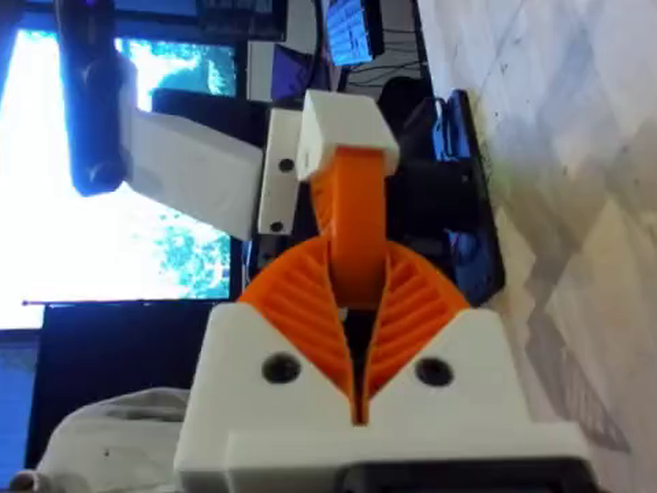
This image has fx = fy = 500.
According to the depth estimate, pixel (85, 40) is 279 mm from the camera.
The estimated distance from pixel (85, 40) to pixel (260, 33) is 769 mm.
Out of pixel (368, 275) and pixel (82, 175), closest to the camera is pixel (368, 275).
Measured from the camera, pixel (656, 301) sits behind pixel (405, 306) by 82 mm.
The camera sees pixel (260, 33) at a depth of 985 mm.
